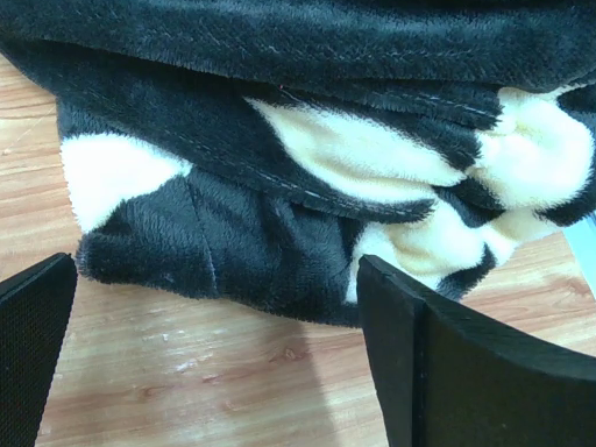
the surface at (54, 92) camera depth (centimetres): 19
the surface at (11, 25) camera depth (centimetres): 17
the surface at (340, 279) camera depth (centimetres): 19
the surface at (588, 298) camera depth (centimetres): 24
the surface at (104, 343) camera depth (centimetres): 17
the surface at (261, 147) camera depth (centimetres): 18
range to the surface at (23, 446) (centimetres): 11
